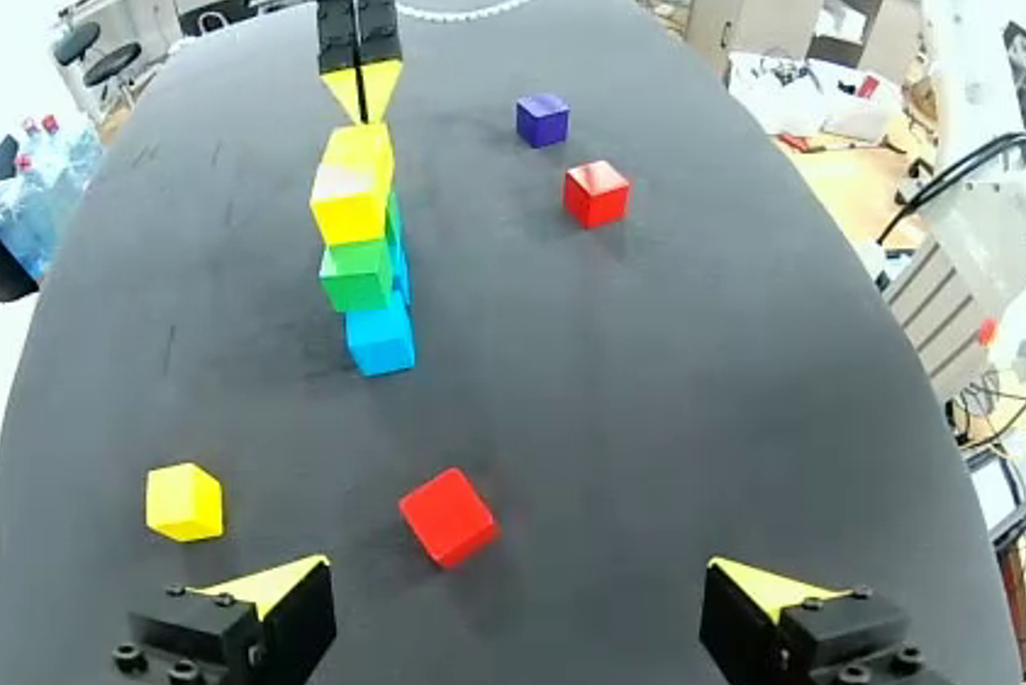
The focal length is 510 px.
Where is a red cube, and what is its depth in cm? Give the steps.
Pixel: (449, 510)
Endpoints: (418, 539), (481, 497)
Apparent span = sqrt((481 - 418)**2 + (539 - 497)**2) = 76 px
Physical span ~ 3.2 cm
Depth = focal length * physical span / apparent span = 510 * 3.2 / 76 = 21.5 cm
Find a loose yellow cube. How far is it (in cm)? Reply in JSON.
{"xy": [188, 500], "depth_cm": 20.3}
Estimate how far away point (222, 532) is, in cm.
22.5
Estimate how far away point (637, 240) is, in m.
0.321
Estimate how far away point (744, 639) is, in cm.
8.4
